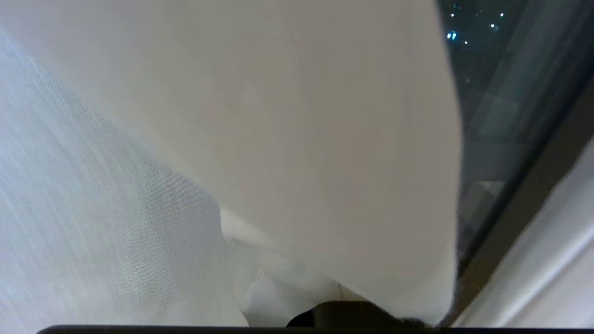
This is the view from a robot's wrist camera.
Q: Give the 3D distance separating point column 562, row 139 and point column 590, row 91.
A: 8.0 centimeters
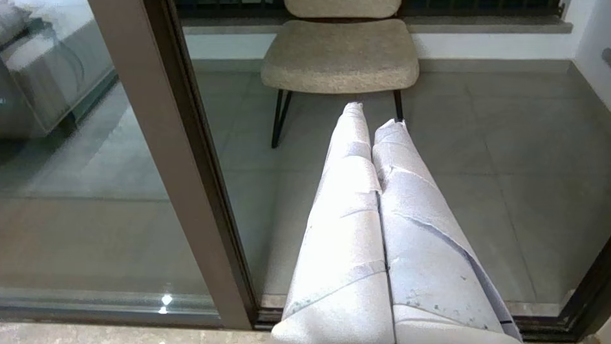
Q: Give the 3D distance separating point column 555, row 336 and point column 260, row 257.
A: 99.8 centimeters
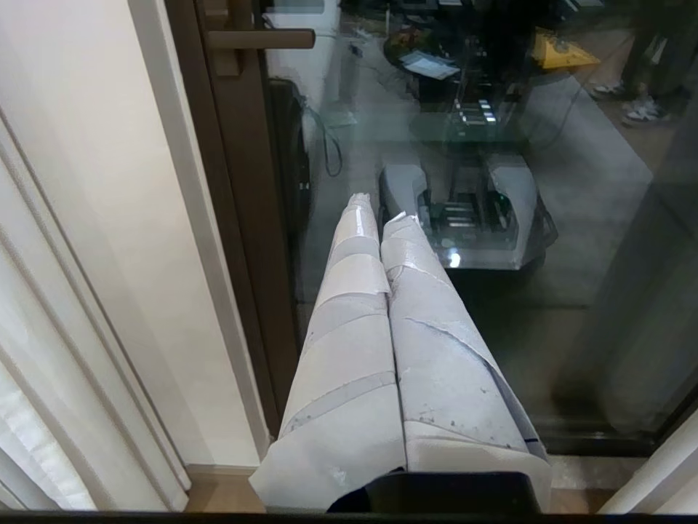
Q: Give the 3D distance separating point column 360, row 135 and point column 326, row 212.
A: 15.1 centimeters
